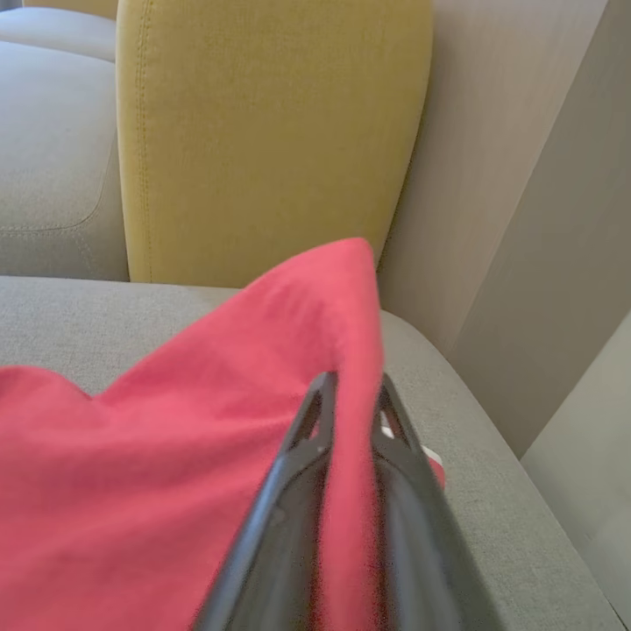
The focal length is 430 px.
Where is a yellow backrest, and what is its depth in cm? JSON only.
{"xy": [272, 86], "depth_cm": 38.5}
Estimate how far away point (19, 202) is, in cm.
47.1
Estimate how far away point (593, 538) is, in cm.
54.0
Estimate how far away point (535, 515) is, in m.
0.26
